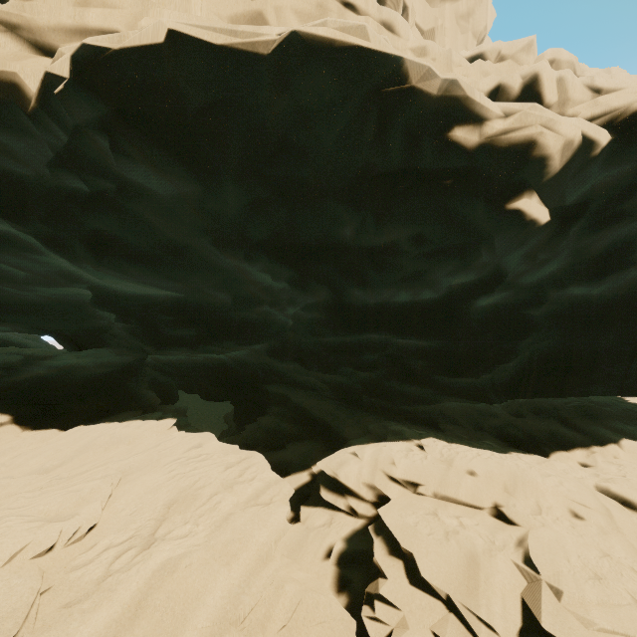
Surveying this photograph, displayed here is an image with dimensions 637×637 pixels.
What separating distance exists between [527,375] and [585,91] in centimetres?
852

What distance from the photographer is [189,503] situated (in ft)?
12.8

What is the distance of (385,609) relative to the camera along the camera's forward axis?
4.68 metres

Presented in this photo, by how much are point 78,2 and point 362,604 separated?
11587 mm

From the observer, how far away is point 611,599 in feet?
14.1

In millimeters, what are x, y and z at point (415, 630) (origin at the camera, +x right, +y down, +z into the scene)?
(1327, 4267, 4355)

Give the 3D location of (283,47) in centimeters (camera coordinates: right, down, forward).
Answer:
(-53, -403, 473)

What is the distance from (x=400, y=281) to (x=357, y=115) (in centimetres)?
410

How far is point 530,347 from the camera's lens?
10609 millimetres

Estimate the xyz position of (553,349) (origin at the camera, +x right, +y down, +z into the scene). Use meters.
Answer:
(8.31, 1.11, 11.25)

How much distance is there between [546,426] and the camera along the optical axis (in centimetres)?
1149

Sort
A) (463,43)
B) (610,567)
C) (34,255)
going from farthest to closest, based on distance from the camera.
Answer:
(463,43), (34,255), (610,567)

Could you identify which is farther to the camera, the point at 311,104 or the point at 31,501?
the point at 311,104

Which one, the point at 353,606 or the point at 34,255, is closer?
the point at 353,606

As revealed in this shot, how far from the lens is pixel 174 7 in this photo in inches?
263

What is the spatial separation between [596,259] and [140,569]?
1141 centimetres

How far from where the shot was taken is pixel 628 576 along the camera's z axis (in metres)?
4.80

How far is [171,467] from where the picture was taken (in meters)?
4.65

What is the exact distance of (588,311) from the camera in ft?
34.1

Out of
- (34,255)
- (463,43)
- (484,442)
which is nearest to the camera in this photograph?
(34,255)

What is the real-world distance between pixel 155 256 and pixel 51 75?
3781 millimetres

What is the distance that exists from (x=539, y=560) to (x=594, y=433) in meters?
8.60

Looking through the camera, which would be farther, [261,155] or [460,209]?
[460,209]
